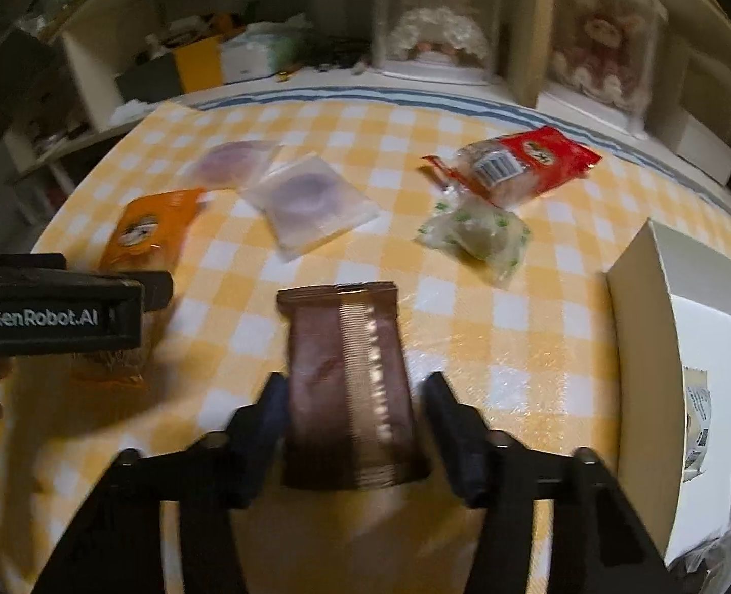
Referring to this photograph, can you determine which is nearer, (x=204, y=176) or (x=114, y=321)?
(x=114, y=321)

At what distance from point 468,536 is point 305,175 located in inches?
7.96

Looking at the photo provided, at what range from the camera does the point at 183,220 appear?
0.15m

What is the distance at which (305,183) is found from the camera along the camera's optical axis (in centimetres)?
17.3

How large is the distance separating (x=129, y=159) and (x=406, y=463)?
310 millimetres

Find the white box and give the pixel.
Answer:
[640,290]

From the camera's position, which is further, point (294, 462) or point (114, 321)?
point (294, 462)

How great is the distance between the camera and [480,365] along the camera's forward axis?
124 mm

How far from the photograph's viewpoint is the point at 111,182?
7.36 inches

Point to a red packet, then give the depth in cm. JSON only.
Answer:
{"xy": [523, 164], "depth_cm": 15.5}

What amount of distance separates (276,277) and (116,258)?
9.2 centimetres

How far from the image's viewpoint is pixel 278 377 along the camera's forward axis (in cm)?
11.0

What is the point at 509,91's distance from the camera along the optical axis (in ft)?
0.87

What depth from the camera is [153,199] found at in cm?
15.0

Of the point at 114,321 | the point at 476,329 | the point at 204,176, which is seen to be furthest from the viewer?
the point at 204,176

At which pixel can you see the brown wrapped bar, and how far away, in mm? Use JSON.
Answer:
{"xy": [349, 382], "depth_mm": 115}

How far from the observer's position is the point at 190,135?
22.7 centimetres

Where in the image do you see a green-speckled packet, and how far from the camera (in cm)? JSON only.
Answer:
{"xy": [478, 230], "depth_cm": 14.1}

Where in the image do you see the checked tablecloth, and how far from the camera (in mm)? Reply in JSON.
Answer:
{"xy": [462, 321], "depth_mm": 135}

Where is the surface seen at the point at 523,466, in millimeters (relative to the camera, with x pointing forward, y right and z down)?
(64, 41, 43)

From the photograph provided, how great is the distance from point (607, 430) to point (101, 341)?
0.20 metres

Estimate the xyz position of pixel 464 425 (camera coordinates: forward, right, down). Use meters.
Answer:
(0.085, 0.030, 0.038)
